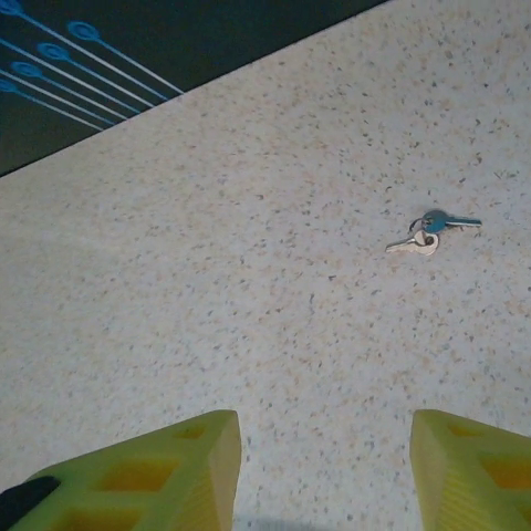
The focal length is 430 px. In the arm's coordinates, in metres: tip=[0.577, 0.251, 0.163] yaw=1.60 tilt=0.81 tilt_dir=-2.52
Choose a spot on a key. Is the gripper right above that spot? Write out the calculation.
Key: at (423, 242)
Going straight down, the gripper lands at: (471, 383)
Offset right in the picture ≈ -0.020 m
Offset up in the picture ≈ 0.074 m
Picture right, in the arm's axes = (cos(yaw), sin(yaw)) = (cos(1.60), sin(1.60)) = (-0.029, 1.000)
Picture up, in the arm's axes = (-sin(yaw), cos(yaw)) = (-1.000, -0.029)
Move = offset right * picture right + offset up * picture up = -0.020 * (-0.029, 1.000) + 0.074 * (-1.000, -0.029) = (-0.073, -0.022) m
Goal = tip + move = (0.577, 0.251) + (-0.073, -0.022) = (0.504, 0.229) m
Length of the move = sqrt((-0.073)^2 + (-0.022)^2) = 0.076 m
Lined up (within 0.02 m)? 0.076 >= 0.02, so no
